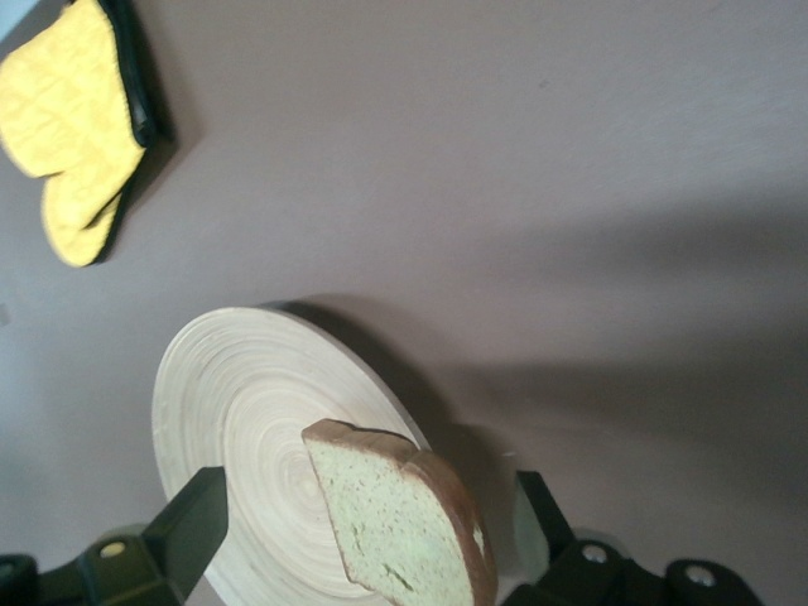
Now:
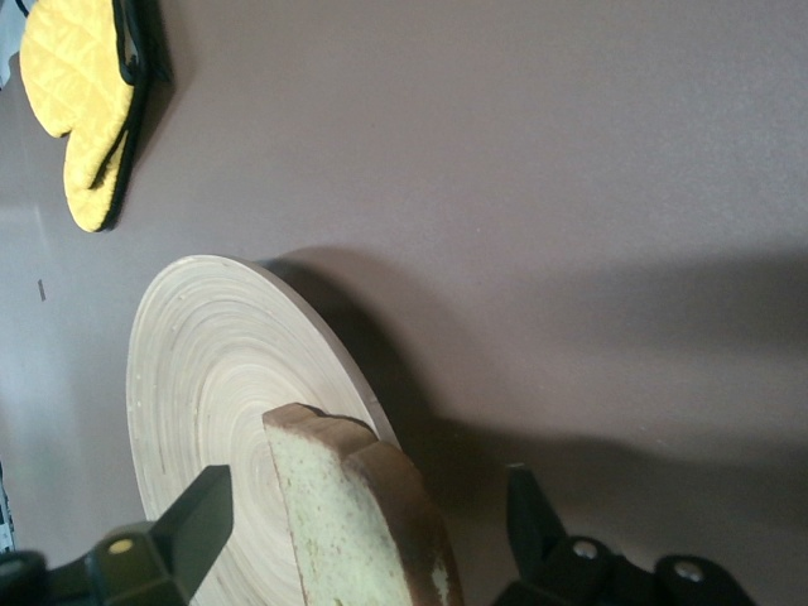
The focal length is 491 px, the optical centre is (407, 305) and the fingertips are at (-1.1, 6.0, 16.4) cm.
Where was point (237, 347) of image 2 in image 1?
[267, 376]
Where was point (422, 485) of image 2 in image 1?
[458, 477]
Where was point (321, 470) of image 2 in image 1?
[374, 473]
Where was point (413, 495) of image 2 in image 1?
[455, 485]
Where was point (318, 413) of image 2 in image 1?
[352, 427]
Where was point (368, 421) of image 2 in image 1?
[406, 434]
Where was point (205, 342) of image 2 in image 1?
[232, 373]
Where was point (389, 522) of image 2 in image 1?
[443, 505]
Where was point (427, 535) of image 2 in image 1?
[467, 510]
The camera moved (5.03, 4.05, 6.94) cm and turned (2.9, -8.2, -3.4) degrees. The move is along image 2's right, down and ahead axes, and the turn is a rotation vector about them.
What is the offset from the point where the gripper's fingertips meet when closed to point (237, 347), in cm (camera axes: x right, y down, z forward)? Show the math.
Same point in image 1: (267, 376)
Lens distortion: small
Corrected for the turn = (267, 376) rotated by (-2.9, 8.2, 3.4) degrees = (335, 393)
Shift in x = 335 - 237 = 98 px
Pixels from centre = 335 - 407 = -72 px
Depth = (focal length * move right - pixels from centre * move ahead) / shift = (491 * 5.03 - (-72) * 6.94) / 98 = (2469.73 - (-499.68)) / 98 = 2969.41 / 98 = 30.3 cm
Right of the camera = (x - centre x) * depth / focal length = (237 - 407) * 30.3 / 491 = -10.5 cm
Down from the camera = (y - centre y) * depth / focal length = (347 - 305) * 30.3 / 491 = 2.6 cm
From the fingertips = (right, down, depth) - fingertips = (-10.5, 2.6, 30.3) - (-1.1, 6.0, 16.4) = (-9.4, -3.4, 13.9) cm
Between the fingers? no
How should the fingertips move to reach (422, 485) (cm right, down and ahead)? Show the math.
Same point in image 1: (458, 477)
Lens distortion: small
Corrected for the turn = (458, 477) rotated by (-2.9, 8.2, 3.4) degrees = (521, 515)
Shift in x = 521 - 422 = 99 px
Pixels from centre = 521 - 407 = 114 px
Depth = (focal length * move right - pixels from centre * move ahead) / shift = (491 * 5.03 - 114 * 6.94) / 99 = (2469.73 - 791.16) / 99 = 1678.57 / 99 = 17.0 cm
Right of the camera = (x - centre x) * depth / focal length = (422 - 407) * 17.0 / 491 = 0.5 cm
Down from the camera = (y - centre y) * depth / focal length = (485 - 305) * 17.0 / 491 = 6.2 cm
From the fingertips = (right, down, depth) - fingertips = (0.5, 6.2, 17.0) - (-1.1, 6.0, 16.4) = (1.6, 0.2, 0.6) cm
Between the fingers? maybe
